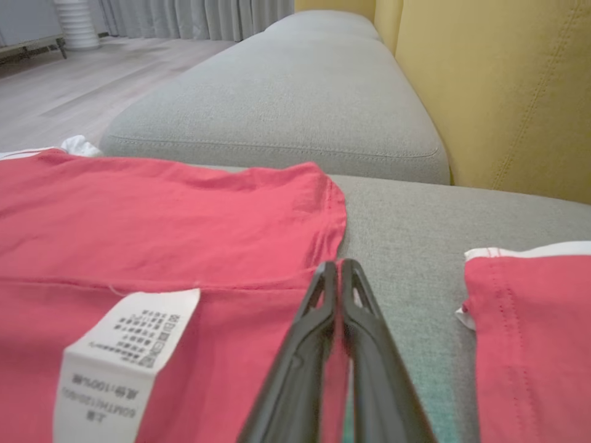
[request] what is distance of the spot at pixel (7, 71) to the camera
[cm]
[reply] 225
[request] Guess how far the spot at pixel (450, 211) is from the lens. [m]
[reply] 0.24
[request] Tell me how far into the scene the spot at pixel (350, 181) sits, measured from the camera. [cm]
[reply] 30
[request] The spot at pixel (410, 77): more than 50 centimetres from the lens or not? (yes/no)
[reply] yes
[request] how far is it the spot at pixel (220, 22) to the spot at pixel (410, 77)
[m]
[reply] 3.02
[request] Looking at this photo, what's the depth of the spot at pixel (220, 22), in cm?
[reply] 322
